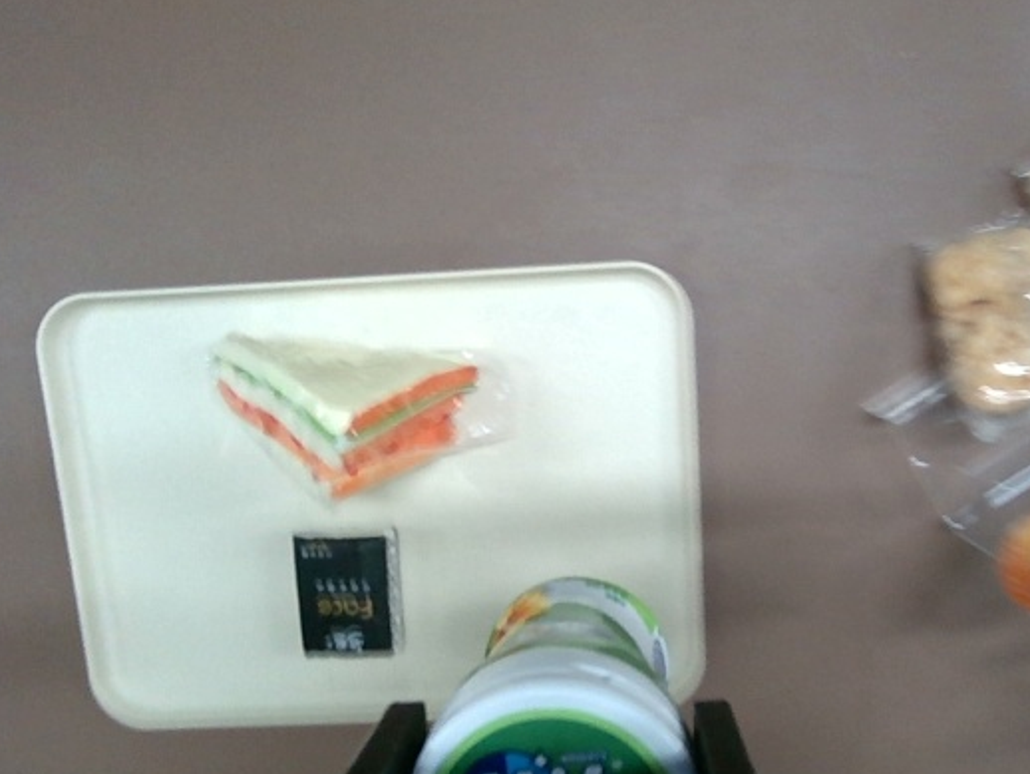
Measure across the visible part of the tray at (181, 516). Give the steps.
Physical size ~ 39.2 cm
Edge pixels: (63, 517), (697, 480)
Size in pixels = sqrt((697 - 63)**2 + (517 - 480)**2) = 635 px
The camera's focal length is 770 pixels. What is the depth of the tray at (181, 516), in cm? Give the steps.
Depth = focal length * physical size / size in pixels = 770 * 39.2 / 635 = 47.5 cm
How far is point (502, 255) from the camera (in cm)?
44.4
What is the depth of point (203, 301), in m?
0.45
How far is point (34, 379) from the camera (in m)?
0.46
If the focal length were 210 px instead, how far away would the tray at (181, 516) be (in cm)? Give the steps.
Depth = focal length * physical size / size in pixels = 210 * 39.2 / 635 = 13.0 cm
